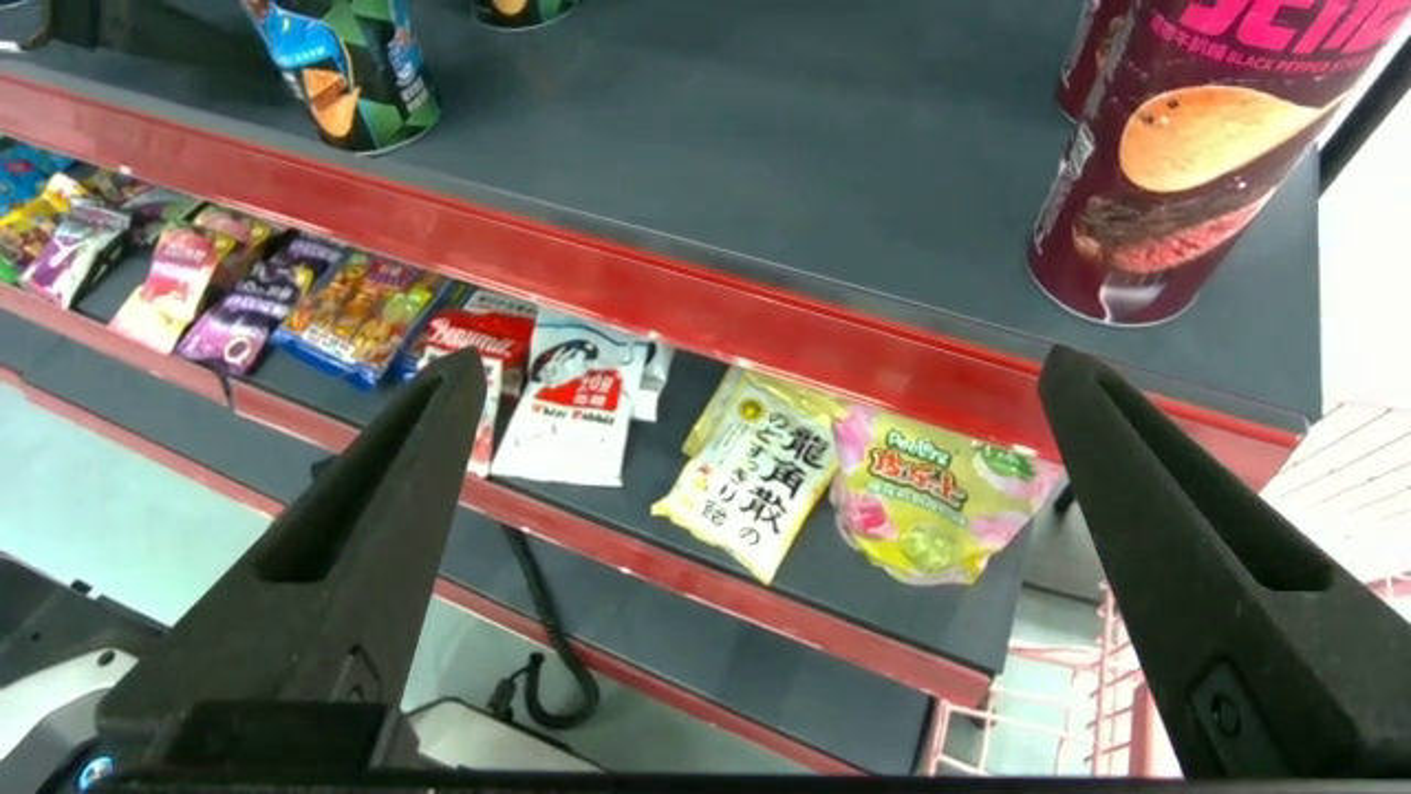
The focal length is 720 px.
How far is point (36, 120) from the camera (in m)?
0.440
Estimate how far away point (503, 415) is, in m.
0.756
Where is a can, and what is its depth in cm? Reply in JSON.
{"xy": [1237, 69], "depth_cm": 19.0}
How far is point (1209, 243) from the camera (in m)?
0.235
